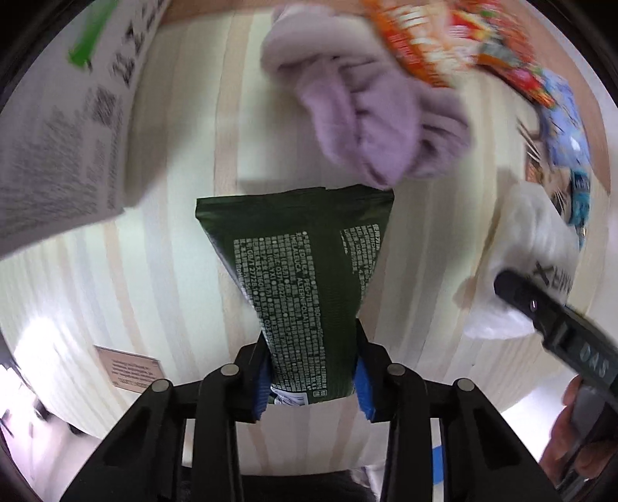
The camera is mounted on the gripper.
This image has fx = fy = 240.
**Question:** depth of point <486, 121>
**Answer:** 4.3in

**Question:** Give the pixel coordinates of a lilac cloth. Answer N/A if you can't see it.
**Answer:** <371, 116>

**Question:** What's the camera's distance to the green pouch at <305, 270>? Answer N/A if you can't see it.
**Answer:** 3.5in

